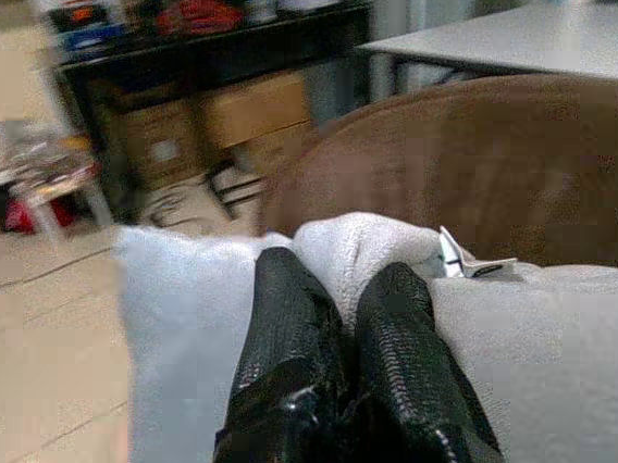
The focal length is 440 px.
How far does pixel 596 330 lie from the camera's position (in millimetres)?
76

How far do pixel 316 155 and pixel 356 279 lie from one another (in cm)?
69.9

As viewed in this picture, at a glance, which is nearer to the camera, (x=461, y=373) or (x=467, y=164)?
(x=461, y=373)

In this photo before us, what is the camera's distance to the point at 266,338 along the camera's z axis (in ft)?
0.218

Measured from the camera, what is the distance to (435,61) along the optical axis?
0.921 m

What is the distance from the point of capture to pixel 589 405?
0.232 feet

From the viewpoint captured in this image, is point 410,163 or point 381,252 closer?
point 381,252

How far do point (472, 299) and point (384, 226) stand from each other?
0.023 m

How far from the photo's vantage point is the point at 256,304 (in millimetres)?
77

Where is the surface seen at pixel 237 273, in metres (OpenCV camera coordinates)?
(-0.017, 0.010, 0.106)

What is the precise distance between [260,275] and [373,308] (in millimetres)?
23

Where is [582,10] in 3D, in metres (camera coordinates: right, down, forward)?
(0.692, -0.560, 1.135)

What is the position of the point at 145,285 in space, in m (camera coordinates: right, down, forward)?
(-0.044, 0.015, 0.118)

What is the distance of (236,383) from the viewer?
64 millimetres

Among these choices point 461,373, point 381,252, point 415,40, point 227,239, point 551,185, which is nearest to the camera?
point 461,373

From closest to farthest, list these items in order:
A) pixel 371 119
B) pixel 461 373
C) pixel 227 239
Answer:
pixel 461 373 < pixel 227 239 < pixel 371 119

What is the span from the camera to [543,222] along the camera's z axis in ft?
1.983

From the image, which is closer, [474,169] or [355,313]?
[355,313]

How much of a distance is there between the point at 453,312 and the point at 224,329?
0.053m

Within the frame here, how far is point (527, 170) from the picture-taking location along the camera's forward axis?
0.627 meters

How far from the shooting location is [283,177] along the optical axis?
77.9 cm

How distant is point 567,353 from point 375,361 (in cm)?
3.6

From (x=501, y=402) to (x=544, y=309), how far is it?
1.9 centimetres
